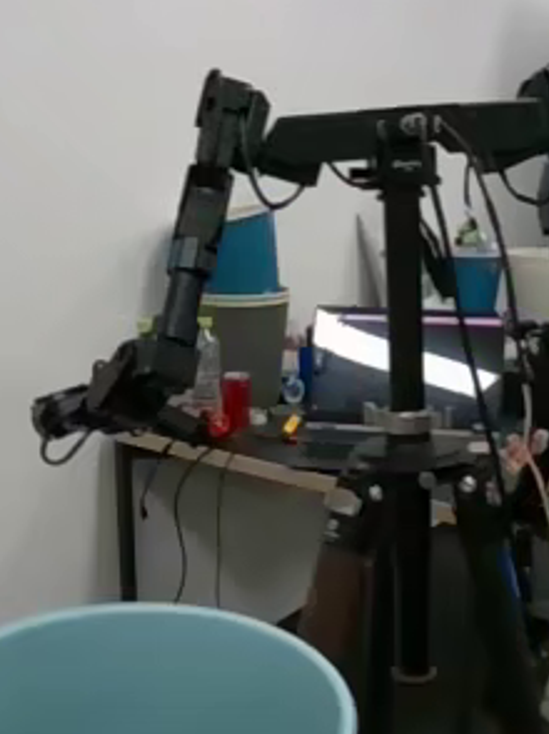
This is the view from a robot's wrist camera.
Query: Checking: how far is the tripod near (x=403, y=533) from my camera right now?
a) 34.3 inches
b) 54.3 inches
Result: a)
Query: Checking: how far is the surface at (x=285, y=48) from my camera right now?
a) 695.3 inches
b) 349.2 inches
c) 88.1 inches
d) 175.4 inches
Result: c)
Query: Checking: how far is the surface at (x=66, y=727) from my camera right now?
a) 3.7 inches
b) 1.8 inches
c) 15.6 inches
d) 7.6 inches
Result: c)
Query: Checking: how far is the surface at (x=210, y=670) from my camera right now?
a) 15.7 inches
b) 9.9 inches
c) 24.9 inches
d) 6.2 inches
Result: a)
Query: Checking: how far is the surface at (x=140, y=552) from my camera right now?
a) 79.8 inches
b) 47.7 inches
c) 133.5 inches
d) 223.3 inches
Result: a)
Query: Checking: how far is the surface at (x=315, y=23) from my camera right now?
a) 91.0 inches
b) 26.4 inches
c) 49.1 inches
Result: a)
